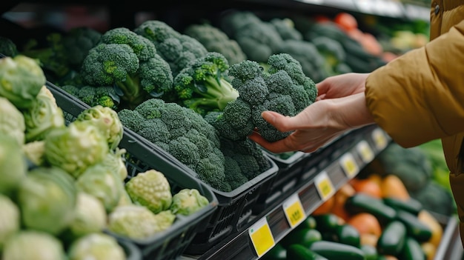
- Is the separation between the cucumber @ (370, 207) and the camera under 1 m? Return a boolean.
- false
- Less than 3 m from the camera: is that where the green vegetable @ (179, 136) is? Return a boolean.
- true
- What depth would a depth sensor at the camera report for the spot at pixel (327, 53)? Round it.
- 2.2 m
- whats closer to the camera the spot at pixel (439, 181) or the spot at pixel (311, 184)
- the spot at pixel (311, 184)
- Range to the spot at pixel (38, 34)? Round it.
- 1.5 m
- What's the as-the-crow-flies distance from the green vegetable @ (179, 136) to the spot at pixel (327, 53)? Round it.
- 1.1 m
